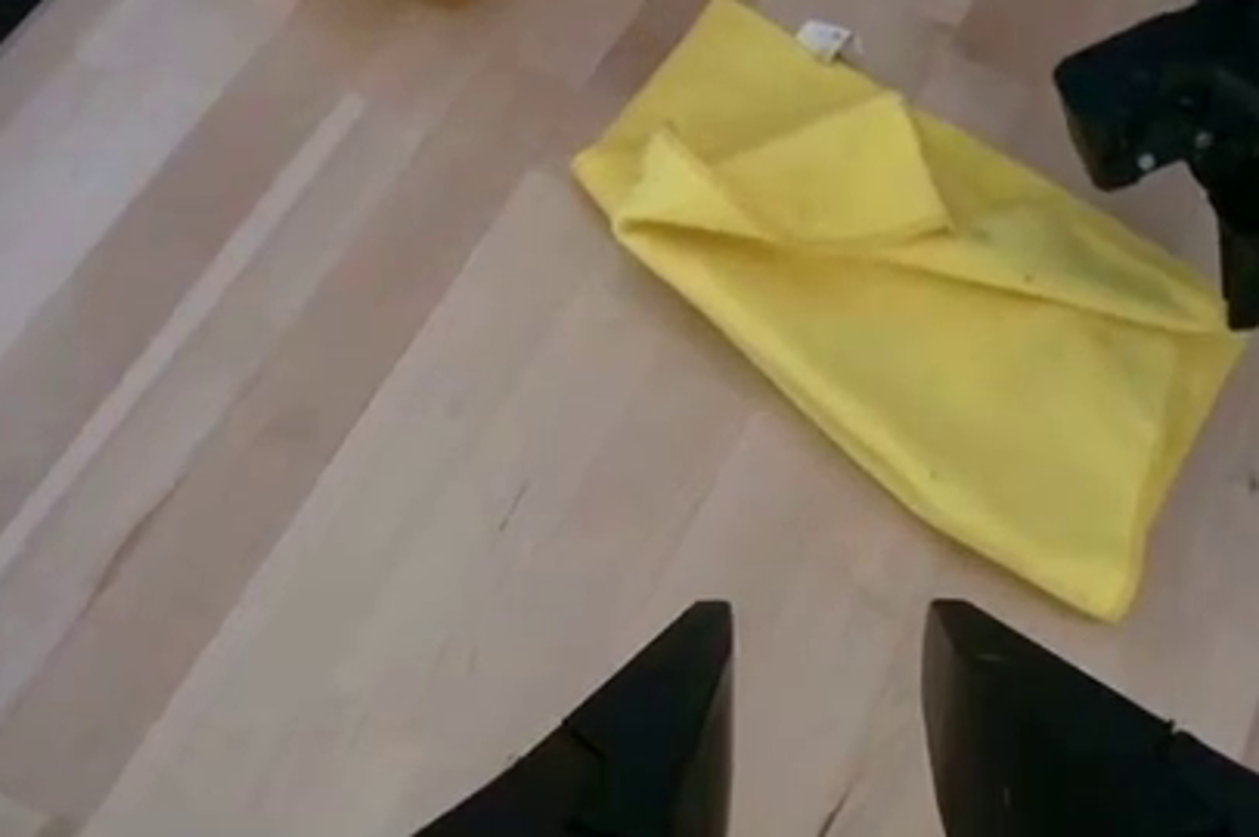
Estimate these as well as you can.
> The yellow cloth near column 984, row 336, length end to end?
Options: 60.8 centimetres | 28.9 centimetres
28.9 centimetres
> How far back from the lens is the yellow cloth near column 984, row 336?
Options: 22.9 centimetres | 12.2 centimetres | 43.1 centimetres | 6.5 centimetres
43.1 centimetres
